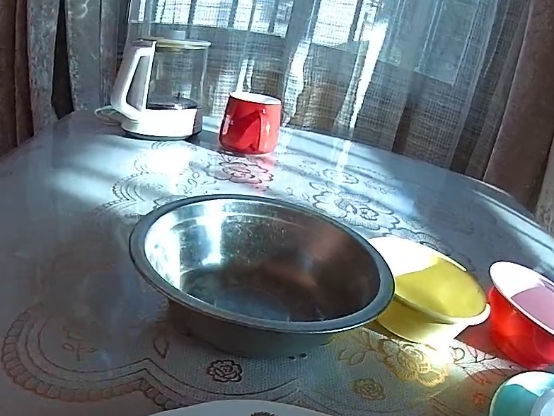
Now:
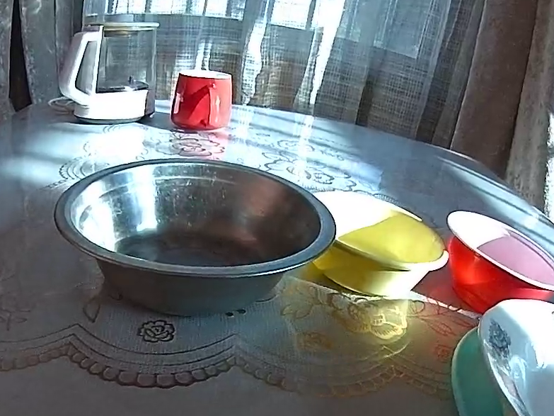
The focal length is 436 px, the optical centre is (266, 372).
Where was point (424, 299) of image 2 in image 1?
[464, 347]
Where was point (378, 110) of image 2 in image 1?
[415, 137]
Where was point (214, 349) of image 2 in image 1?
[279, 392]
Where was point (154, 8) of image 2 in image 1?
[199, 20]
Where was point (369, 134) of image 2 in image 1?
[407, 163]
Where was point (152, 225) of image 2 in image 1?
[216, 260]
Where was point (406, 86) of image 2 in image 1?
[443, 115]
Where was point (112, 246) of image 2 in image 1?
[179, 281]
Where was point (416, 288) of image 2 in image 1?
[458, 337]
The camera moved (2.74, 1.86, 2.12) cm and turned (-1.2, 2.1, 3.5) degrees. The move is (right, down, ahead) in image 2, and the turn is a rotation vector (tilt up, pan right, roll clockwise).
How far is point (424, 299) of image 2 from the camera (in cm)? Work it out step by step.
Same point in image 1: (464, 347)
Lens distortion: too large to triangulate
Depth by eye: about 32.2 cm
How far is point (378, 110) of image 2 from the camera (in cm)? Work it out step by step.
Same point in image 1: (415, 137)
Lens distortion: too large to triangulate
Depth by eye: about 99.6 cm
